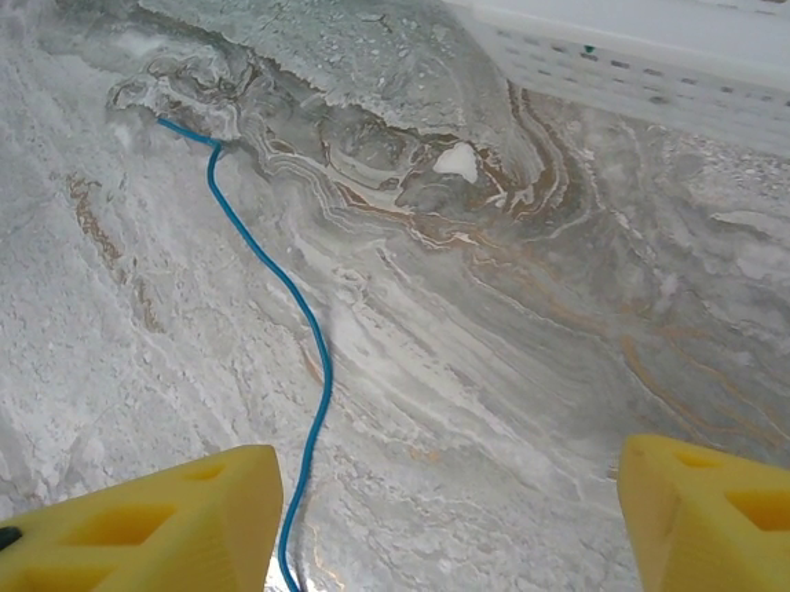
1. What planar nudge makes the fingers point straight at the white basket seen at (730, 35)?
Right: 6.3 cm and up: 6.7 cm
